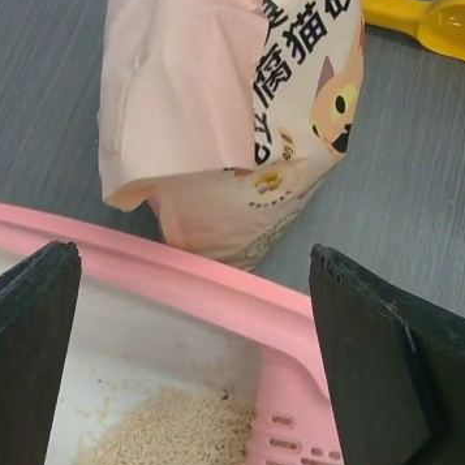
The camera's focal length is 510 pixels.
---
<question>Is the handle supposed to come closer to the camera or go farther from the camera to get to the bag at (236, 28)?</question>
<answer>closer</answer>
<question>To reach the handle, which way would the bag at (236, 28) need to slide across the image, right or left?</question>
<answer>right</answer>
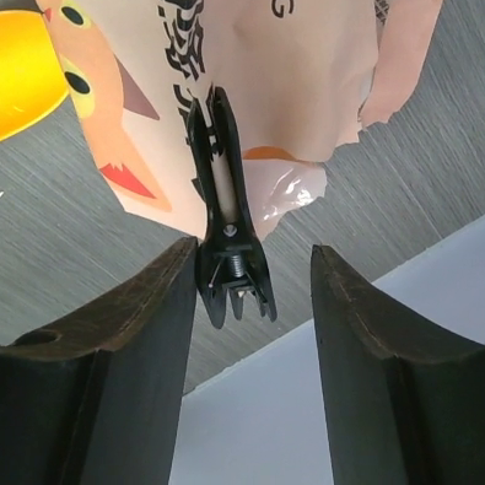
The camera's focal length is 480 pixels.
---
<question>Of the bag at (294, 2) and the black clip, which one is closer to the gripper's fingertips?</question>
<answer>black clip</answer>
